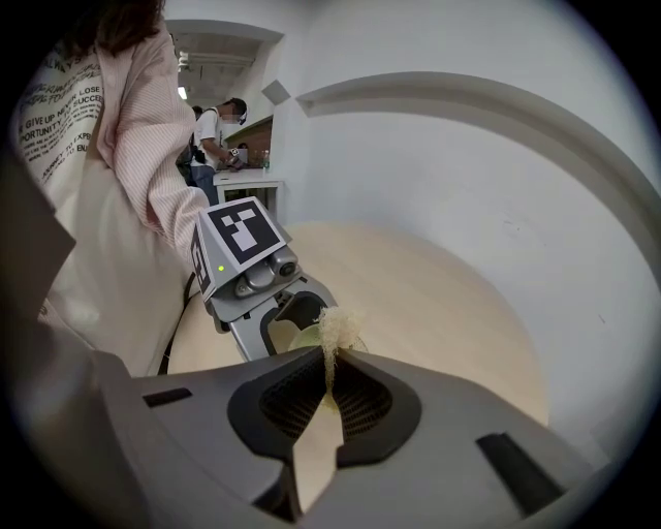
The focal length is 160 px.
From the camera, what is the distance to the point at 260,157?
1.801 m

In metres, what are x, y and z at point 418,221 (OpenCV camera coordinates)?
(0.434, -0.225, 0.716)

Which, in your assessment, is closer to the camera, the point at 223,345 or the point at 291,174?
the point at 223,345

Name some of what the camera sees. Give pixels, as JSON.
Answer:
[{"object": "yellow sponge", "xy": [338, 329]}, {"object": "cup", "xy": [303, 338]}]

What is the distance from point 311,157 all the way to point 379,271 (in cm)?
119.4

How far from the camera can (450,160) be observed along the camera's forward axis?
51.1 cm

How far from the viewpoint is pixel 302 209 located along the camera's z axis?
4.677 ft

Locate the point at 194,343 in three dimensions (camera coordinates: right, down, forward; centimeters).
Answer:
(-22.1, 12.4, 18.6)

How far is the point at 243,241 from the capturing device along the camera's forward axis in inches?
4.84

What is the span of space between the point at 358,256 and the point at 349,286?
0.132 meters

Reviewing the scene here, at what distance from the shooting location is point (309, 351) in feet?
0.312

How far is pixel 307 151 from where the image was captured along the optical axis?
1.136m

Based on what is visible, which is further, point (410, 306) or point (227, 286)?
point (410, 306)

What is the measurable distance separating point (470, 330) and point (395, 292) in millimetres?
217

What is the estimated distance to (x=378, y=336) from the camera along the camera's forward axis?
0.846 ft

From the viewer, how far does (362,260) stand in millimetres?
435

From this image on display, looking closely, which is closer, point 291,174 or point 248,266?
point 248,266

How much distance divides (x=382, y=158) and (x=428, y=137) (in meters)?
0.266
